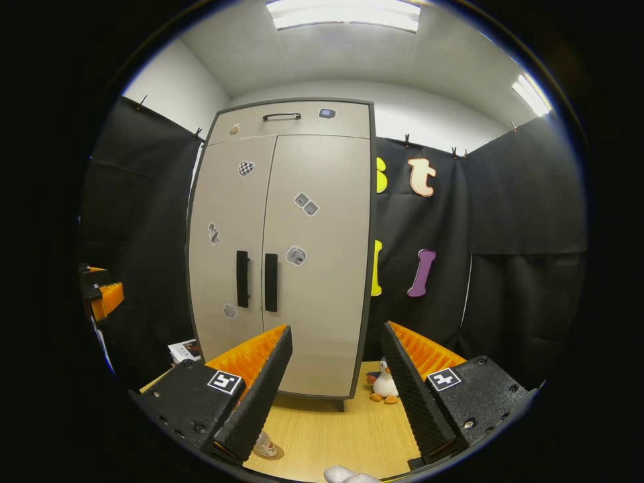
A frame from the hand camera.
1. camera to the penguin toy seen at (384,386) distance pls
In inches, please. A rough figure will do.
~18 in
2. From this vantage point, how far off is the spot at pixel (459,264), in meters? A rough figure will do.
~0.94 m
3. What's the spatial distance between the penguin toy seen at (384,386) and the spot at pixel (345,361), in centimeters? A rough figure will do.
~25 cm
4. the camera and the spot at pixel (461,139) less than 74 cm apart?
no
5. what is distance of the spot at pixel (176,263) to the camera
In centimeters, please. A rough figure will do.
~93 cm
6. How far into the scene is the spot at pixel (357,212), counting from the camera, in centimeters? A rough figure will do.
~44 cm
